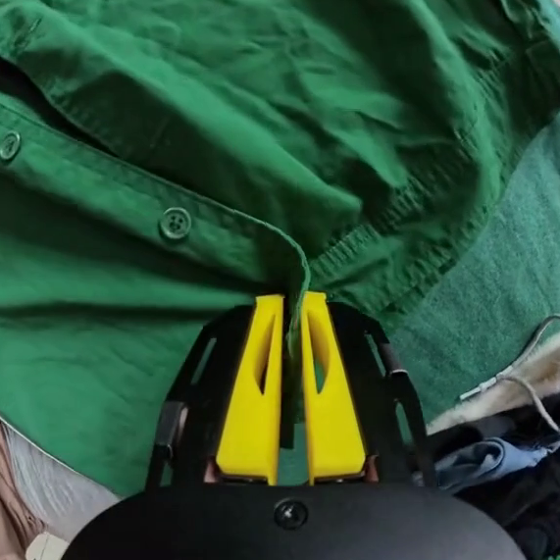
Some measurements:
In this image, the depth of point (328,257) is roughly 8.0 in.
The depth of point (533,270) is 8.9 in.
The estimated depth of point (369,279) from the camera is 8.2 in.
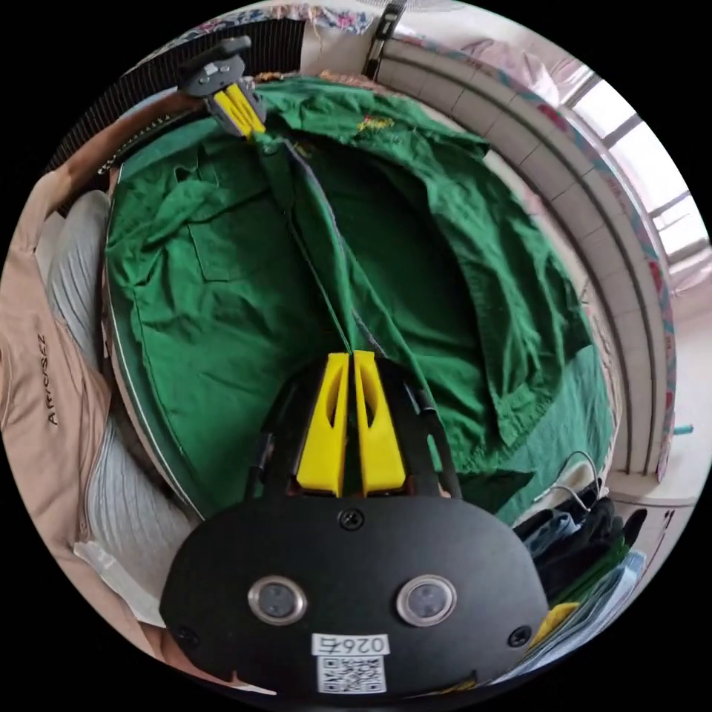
In this image, the depth of point (438,262) is roughly 10.4 in.
The depth of point (181,264) is 8.2 in.
The estimated depth of point (254,254) from the camera is 9.1 in.
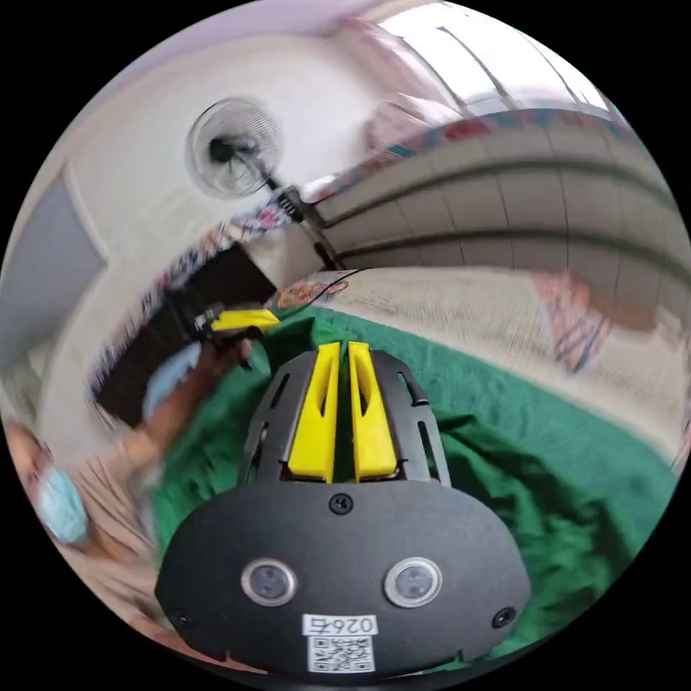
In this image, the depth of point (417,520) is roughly 1.6 in.
The depth of point (194,229) is 38.4 in.
The estimated depth of point (335,518) from the camera is 1.6 in.
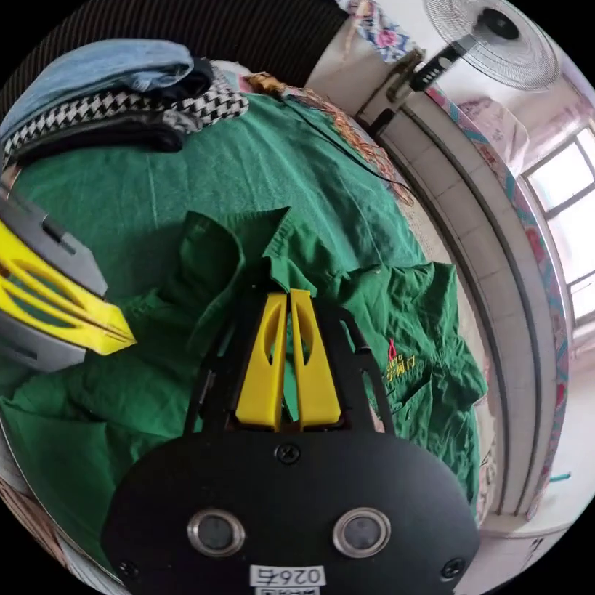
In this image, the depth of point (174,206) is roughly 10.3 in.
The depth of point (413,328) is 13.0 in.
The estimated depth of point (450,453) from the camera is 12.1 in.
